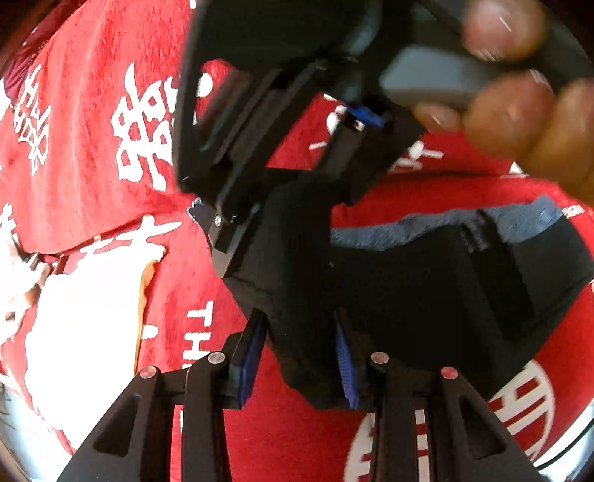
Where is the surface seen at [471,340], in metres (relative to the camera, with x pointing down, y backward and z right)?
(0.096, -0.168, 0.175)

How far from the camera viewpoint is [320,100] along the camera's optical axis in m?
0.27

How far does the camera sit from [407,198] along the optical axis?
298mm

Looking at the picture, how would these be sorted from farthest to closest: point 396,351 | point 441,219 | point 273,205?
point 441,219 → point 396,351 → point 273,205

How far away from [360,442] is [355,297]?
5.69 inches

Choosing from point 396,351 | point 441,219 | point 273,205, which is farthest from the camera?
point 441,219

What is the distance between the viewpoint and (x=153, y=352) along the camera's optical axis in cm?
21.1

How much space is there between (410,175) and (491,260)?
17.4 centimetres

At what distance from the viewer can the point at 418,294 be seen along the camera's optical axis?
0.21 meters

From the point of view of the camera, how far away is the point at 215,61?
21.6 centimetres

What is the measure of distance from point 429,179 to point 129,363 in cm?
48.7

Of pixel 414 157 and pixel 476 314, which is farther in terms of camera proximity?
pixel 414 157

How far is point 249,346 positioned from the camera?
0.279ft

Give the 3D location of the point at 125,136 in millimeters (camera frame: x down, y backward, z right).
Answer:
(-154, -242, -244)

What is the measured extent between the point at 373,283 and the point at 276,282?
0.506ft

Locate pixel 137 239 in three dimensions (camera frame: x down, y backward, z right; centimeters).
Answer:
(-0.6, -33.4, -27.4)

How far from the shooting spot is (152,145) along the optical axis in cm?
25.9

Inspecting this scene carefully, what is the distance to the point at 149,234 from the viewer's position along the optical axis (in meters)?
0.34

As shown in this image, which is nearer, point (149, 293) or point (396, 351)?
point (396, 351)

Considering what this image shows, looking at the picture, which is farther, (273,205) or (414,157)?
(414,157)

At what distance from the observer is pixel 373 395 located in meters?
0.06

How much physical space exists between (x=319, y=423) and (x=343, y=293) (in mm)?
128

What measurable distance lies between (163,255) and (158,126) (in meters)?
0.18
